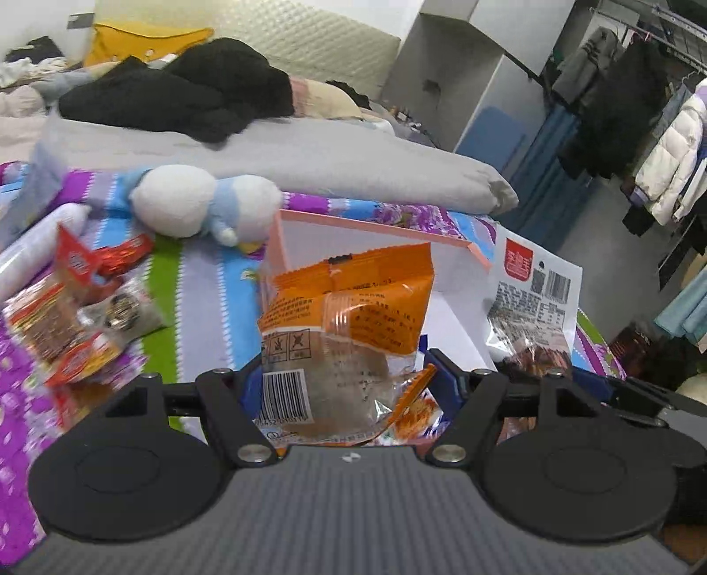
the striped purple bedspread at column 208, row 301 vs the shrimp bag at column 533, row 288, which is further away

The farther one is the striped purple bedspread.

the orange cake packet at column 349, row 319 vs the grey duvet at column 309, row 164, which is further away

The farther one is the grey duvet.

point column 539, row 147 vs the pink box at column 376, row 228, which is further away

The farther one is point column 539, row 147.

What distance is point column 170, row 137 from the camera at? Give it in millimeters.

Somewhere near 581 millimeters.

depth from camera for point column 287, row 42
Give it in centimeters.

Approximately 144.5 centimeters.

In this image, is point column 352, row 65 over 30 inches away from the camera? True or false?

True.

